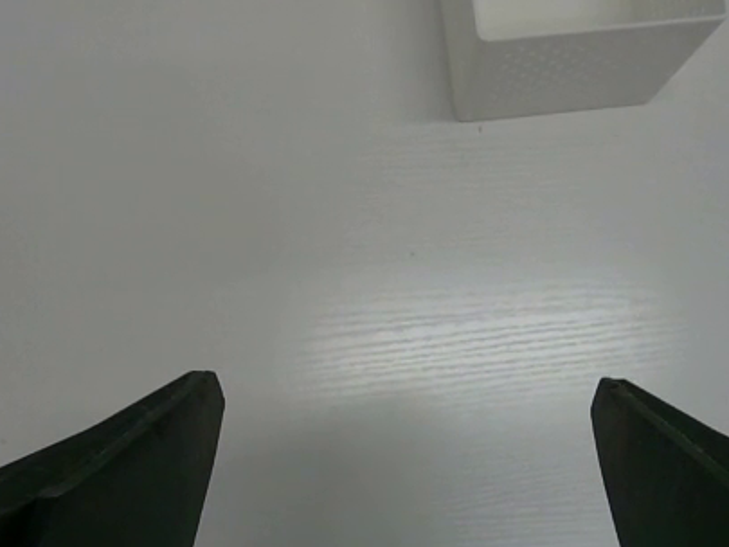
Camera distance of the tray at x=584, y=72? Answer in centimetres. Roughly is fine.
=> 36 centimetres
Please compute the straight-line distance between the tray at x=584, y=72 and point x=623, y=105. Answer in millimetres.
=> 66 millimetres
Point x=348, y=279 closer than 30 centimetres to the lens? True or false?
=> false
